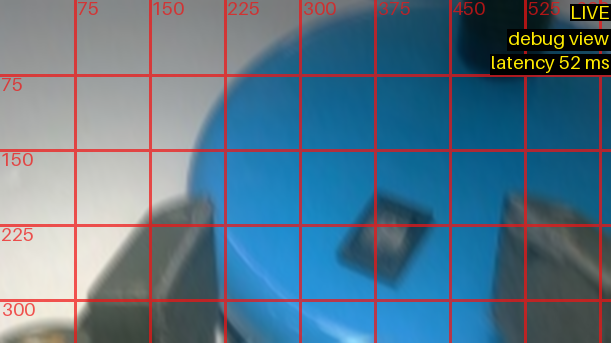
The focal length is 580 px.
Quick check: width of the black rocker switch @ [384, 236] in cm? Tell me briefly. The physical width of the black rocker switch @ [384, 236] comes out to 1.5 centimetres.
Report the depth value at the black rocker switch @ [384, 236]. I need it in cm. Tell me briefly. From the viewpoint of this photo, the black rocker switch @ [384, 236] is 13.4 centimetres away.
